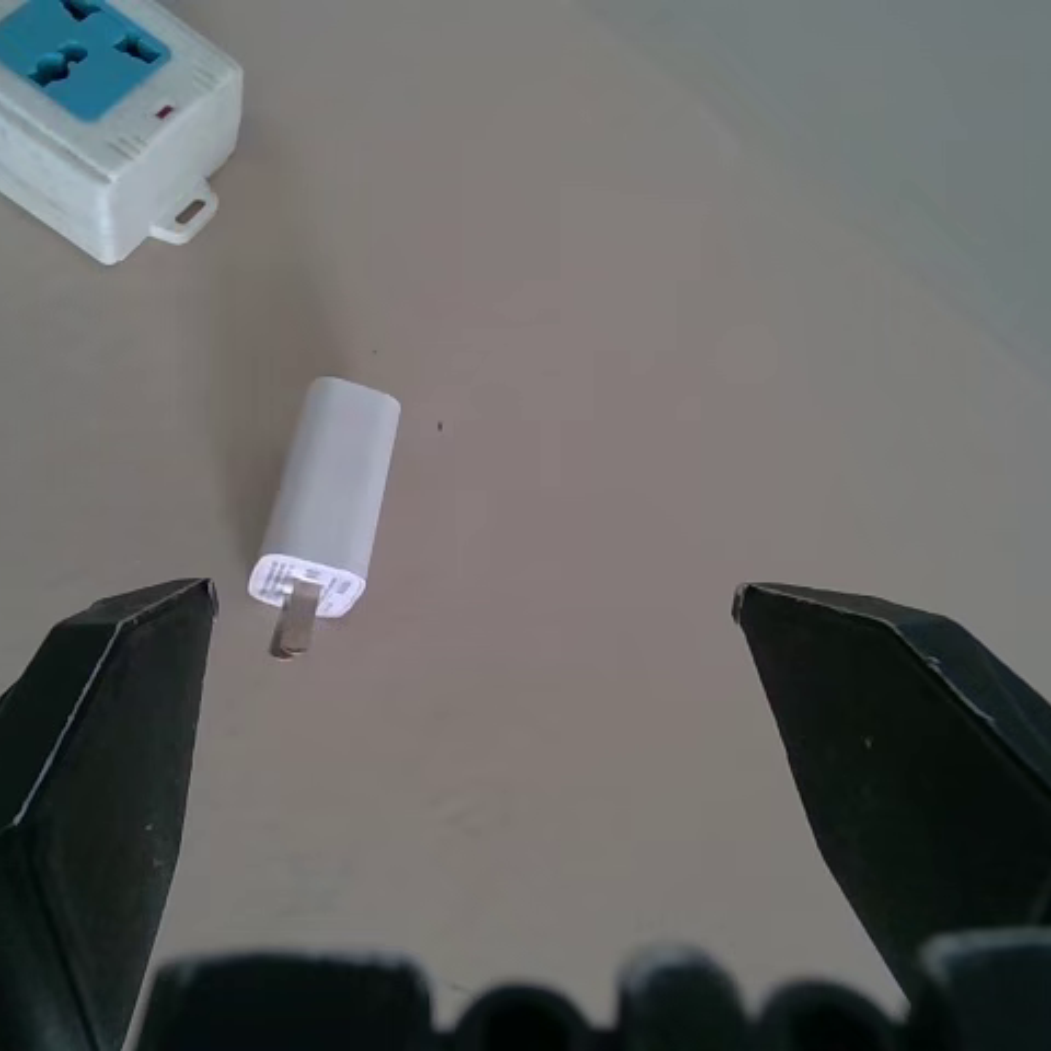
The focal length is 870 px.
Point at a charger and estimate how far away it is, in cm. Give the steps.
Position in the image: (331, 498)
Edge pixels: (284, 658), (367, 388)
Size in the image = sqrt((367 - 284)^2 + (658 - 388)^2) = 282 px
Physical size ≈ 6.8 cm
Depth = focal length * physical size / size in the image = 870 * 6.8 / 282 = 21.0 cm
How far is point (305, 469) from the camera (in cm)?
19.7
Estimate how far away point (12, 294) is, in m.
0.226
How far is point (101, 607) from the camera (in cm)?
8.5
